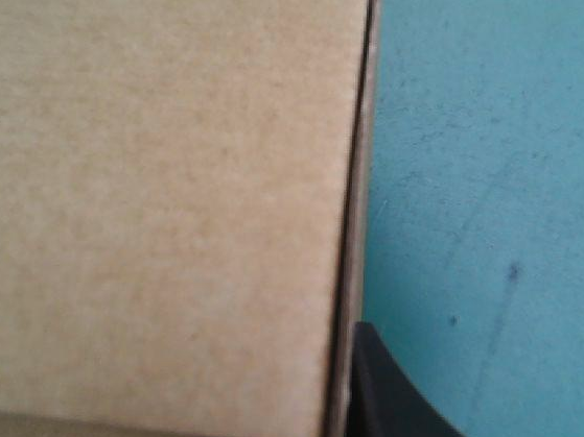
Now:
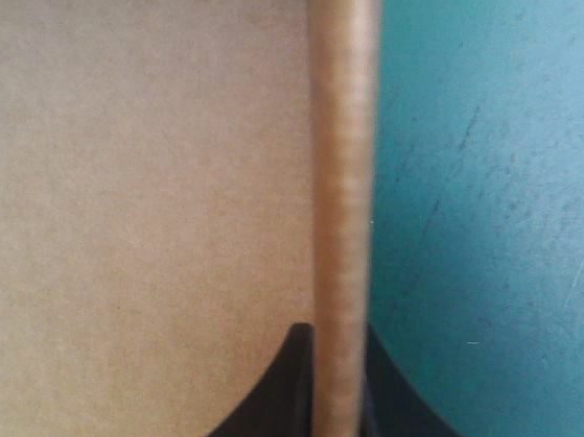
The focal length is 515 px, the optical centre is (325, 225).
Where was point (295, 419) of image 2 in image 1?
on the gripper
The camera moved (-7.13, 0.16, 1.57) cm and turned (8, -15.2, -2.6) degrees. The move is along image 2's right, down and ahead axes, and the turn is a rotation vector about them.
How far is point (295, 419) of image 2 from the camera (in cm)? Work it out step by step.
Match in image 1: it moves with the camera, so can't triangulate
Depth by eye ≈ 7.9 cm
